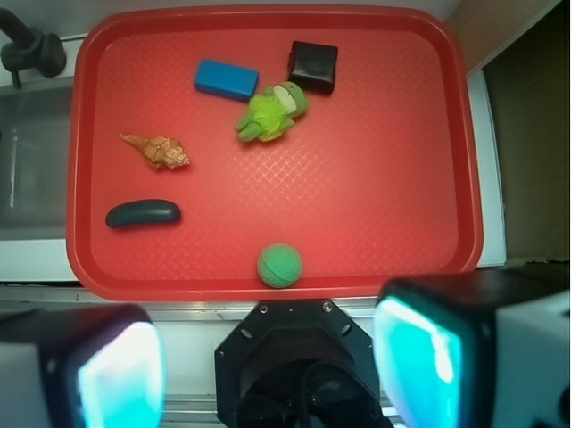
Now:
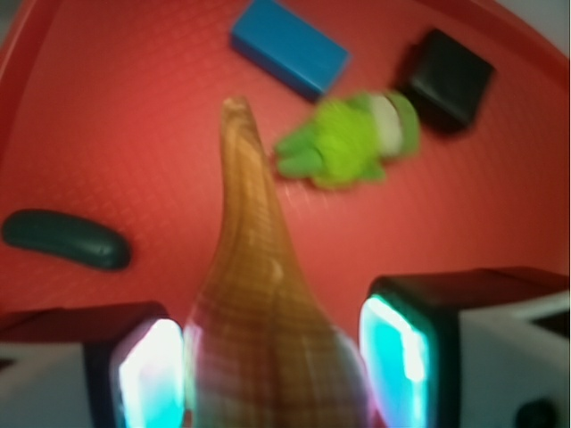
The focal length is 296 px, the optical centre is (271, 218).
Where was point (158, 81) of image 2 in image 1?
[165, 120]
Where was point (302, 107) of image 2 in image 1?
[243, 106]
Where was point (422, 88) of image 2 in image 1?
[299, 73]
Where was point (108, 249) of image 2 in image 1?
[169, 210]
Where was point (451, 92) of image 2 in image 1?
[315, 69]
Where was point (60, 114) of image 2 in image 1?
[118, 154]
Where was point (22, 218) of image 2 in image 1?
[117, 209]
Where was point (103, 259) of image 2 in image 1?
[167, 216]
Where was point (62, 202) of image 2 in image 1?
[133, 200]
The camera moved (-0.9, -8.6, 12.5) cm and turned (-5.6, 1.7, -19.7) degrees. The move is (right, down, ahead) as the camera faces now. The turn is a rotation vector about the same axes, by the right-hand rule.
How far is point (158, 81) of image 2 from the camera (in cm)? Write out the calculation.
In image 1: (165, 120)
Lens distortion: small
With the camera's turn undone = (165, 120) rotated by (5.6, -1.7, 19.7) degrees = (197, 52)
Shift in x = 197 − 158 = 39 px
Pixels from centre = 197 − 271 = -74 px
Depth = (focal length × move right − pixels from centre × move ahead) / shift = (296 × (-0.9) − (-74) × 12.5) / 39 = (-266.4 − (-925)) / 39 = 658.6 / 39 = 16.9 cm
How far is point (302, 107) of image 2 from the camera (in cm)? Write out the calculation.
In image 1: (243, 106)
Lens distortion: small
With the camera's turn undone = (243, 106) rotated by (5.6, -1.7, 19.7) degrees = (279, 67)
Shift in y = 67 − 107 = -40 px
Pixels from centre = 67 − 218 = -151 px
Depth = (focal length × move down − pixels from centre × move ahead) / shift = (296 × (-8.6) − (-151) × 12.5) / (-40) = (-2545.6 − (-1887.5)) / (-40) = -658.1 / (-40) = 16.5 cm
